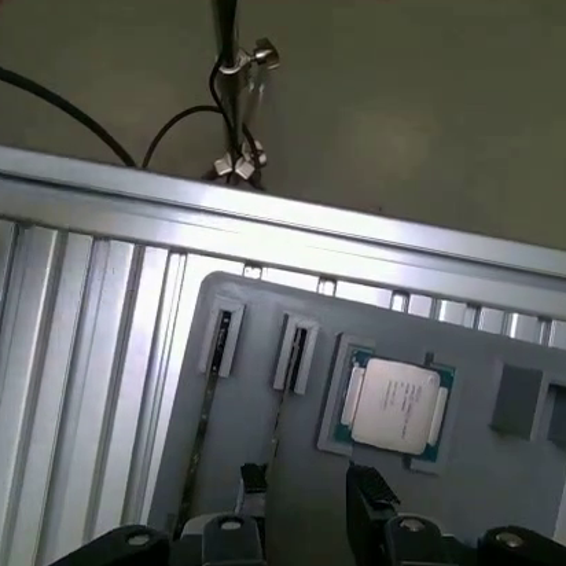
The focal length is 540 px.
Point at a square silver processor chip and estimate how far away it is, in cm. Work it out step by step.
Location: (396, 411)
Edge pixels: (349, 394), (441, 417)
Span in the image = √((441 − 349)² + (417 − 394)²) = 95 px
Physical span ≈ 4.8 cm
Depth = focal length × physical span / span in the image = 540 × 4.8 / 95 = 27.3 cm
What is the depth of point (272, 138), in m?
1.149
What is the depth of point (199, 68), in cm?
115.0
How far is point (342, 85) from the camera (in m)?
1.164
